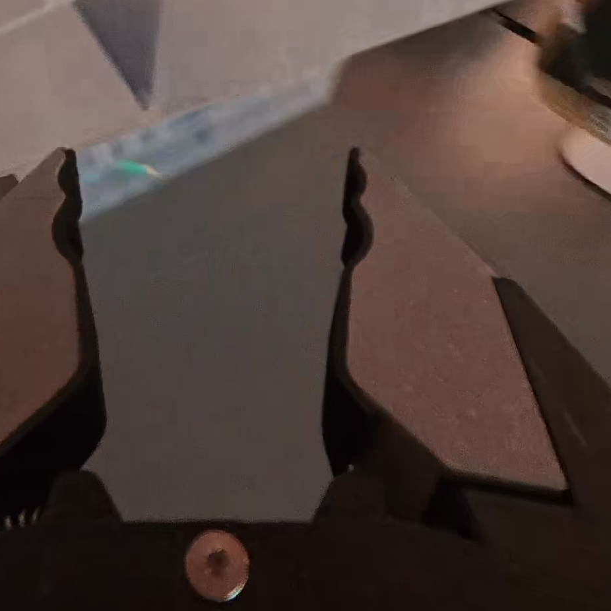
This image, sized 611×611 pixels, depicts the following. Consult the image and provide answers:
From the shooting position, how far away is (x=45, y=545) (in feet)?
0.174

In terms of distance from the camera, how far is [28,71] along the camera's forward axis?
0.451 feet

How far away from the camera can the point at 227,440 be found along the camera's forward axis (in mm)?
342

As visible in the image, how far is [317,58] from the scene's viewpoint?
15.7cm

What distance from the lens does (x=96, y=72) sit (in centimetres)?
14.3
